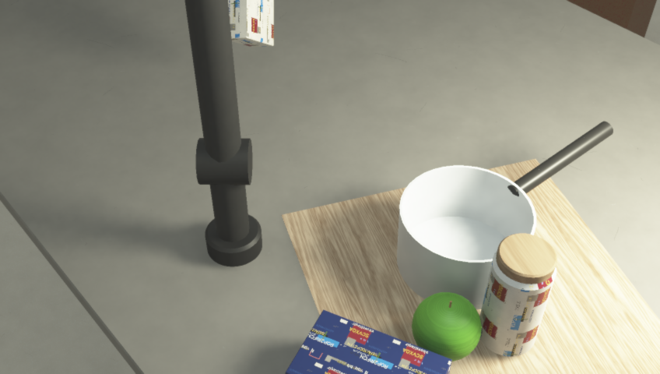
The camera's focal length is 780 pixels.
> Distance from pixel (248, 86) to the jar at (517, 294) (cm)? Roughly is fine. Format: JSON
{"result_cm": 65}
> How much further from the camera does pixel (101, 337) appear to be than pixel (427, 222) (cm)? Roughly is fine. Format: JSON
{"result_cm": 98}
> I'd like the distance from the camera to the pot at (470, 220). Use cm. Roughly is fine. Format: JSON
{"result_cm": 109}
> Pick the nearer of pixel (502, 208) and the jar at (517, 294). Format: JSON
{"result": "jar at (517, 294)"}
